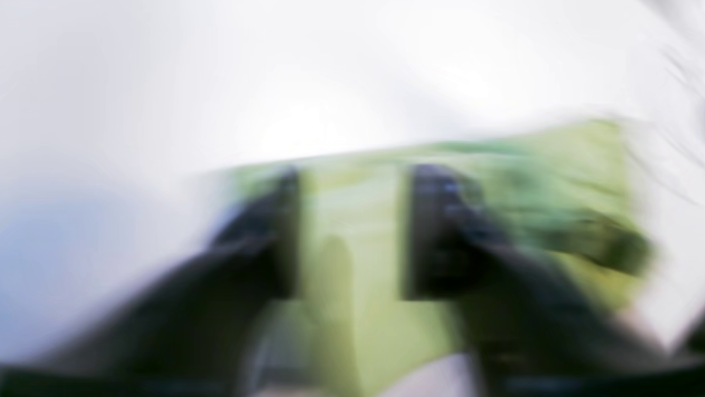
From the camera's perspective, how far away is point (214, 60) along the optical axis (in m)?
0.226

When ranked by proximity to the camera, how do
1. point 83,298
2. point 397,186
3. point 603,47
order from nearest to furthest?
point 83,298, point 397,186, point 603,47

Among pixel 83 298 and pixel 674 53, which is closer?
pixel 83 298

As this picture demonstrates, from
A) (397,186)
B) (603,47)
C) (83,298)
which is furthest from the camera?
(603,47)

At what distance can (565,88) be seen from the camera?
330mm

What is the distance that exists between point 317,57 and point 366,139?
74 millimetres

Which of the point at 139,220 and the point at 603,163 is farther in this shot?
the point at 603,163

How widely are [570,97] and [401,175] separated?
0.228 m

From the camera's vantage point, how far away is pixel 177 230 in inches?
7.63

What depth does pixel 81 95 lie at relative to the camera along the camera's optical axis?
0.188 m

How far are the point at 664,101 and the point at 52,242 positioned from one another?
0.616 metres

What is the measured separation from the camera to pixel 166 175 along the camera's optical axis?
198 mm

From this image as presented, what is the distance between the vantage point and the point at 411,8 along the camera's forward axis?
282mm

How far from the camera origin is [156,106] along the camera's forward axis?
205 mm

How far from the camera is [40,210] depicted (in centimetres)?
17.5

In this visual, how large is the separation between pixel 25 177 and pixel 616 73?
540mm

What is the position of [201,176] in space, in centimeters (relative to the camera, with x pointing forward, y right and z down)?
(20.4, -9.5, -1.4)

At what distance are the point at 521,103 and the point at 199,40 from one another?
0.284 m

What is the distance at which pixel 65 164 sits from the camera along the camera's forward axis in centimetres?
18.1

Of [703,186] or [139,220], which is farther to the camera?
[703,186]

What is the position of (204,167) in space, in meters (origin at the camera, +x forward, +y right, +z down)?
(0.206, -0.094, -0.020)

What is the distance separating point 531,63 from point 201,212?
0.337 meters

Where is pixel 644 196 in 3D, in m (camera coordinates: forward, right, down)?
(0.345, 0.331, -0.003)
